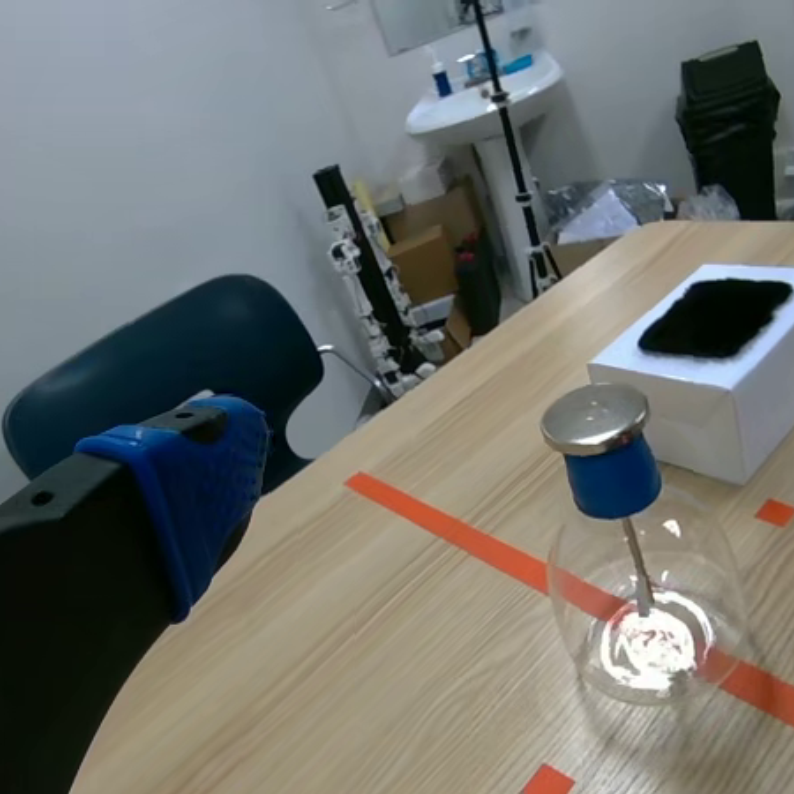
Question: Could you tell me the width of the black bin? Roughly is fine.
Answer: roughly 0.3 m

